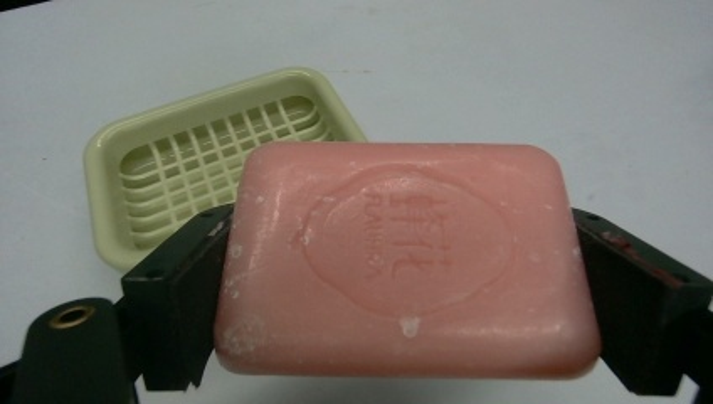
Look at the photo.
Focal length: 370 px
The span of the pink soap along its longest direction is 0.07 m.
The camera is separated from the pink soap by 0.06 m.
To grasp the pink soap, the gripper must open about 0.04 m.
